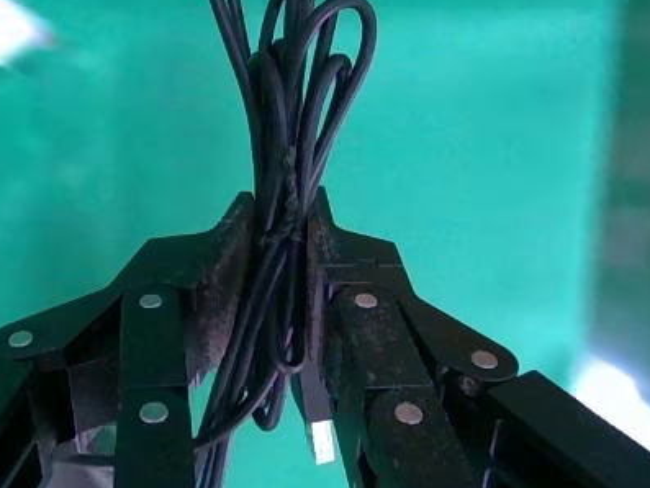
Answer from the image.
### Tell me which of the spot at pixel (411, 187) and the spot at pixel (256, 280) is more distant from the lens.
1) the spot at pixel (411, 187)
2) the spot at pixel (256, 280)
1

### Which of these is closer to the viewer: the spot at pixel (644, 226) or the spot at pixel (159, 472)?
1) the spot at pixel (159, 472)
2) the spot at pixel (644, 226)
1

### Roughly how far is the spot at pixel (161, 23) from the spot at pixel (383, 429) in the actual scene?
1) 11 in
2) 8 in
2

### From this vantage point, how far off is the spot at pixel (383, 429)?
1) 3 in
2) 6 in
1

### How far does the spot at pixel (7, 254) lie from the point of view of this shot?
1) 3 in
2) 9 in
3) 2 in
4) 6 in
2

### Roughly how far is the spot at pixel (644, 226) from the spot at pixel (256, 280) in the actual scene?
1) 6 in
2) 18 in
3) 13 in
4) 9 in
3

